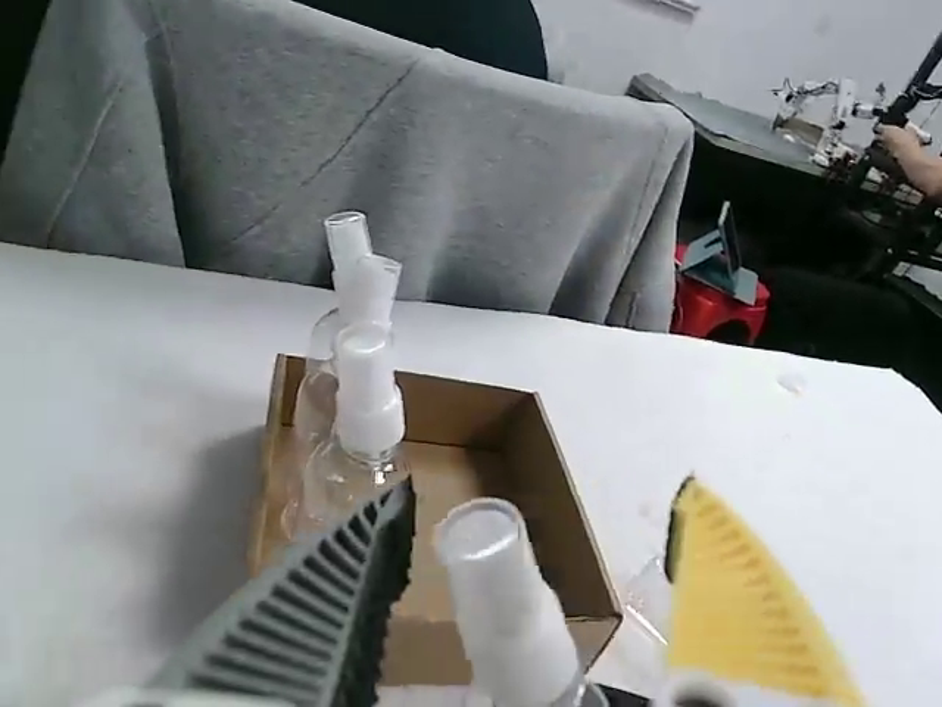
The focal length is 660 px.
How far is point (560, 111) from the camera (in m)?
0.471
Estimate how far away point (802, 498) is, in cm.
43.9
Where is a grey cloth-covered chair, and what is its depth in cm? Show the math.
Position in the image: (370, 162)
Opposite edges: (17, 103), (682, 197)
Size in the image = √((682 − 17)² + (197 − 103)²) = 672 px
Real size ≈ 47.5 cm
Distance = focal length × real size ÷ size in the image = 660 × 47.5 ÷ 672 = 46.7 cm
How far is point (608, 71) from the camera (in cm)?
240.7
